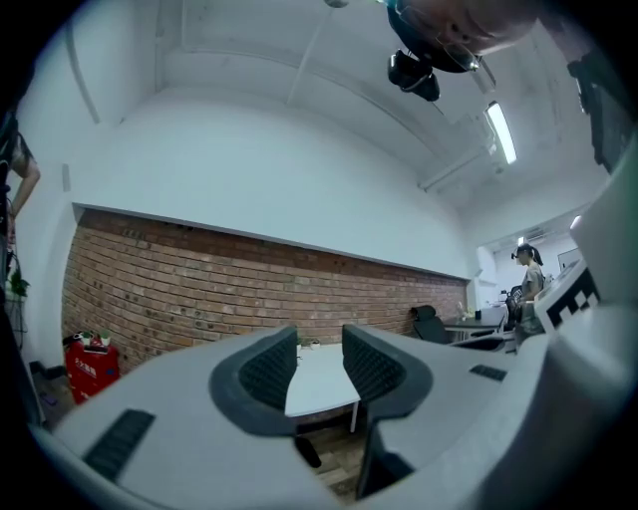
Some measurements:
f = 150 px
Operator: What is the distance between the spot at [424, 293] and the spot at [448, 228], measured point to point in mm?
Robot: 1425 mm
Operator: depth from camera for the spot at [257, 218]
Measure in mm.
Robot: 845 mm
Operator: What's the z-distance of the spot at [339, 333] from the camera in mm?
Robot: 1015 mm
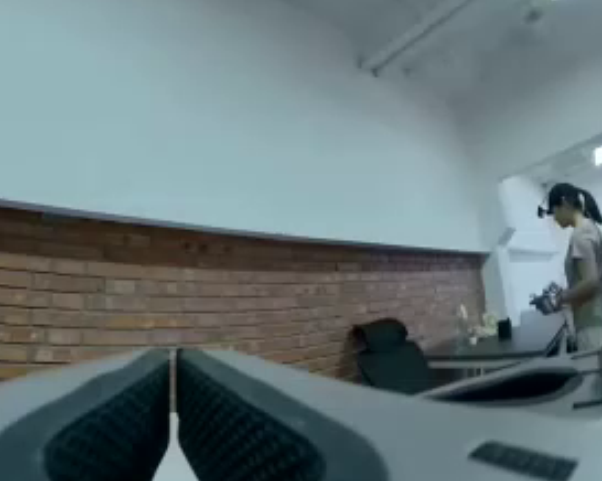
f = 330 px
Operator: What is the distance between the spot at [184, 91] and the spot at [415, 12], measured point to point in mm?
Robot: 2168 mm
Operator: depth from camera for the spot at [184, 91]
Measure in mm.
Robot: 1186 mm
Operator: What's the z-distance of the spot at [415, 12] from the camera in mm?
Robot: 2364 mm
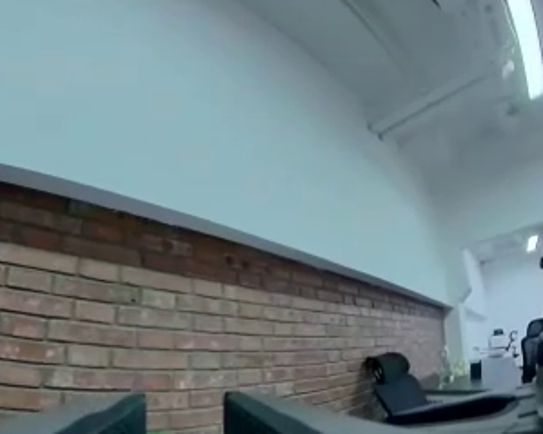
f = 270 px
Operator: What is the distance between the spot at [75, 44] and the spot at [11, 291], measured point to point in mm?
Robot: 742 mm
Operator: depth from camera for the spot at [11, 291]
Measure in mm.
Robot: 417 mm
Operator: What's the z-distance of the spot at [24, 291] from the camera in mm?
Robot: 440 mm
